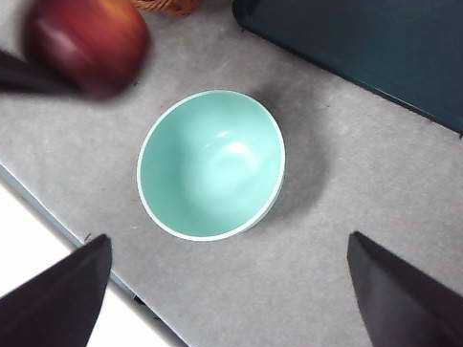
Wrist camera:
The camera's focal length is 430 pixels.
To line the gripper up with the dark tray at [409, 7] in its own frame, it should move 15.4 centimetres right and 4.7 centimetres up.
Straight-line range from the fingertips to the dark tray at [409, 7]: 32.7 centimetres.
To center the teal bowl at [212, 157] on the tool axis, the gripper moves 1.5 centimetres left and 7.6 centimetres down.
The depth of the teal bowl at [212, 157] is 38.0 centimetres.
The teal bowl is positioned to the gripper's left.
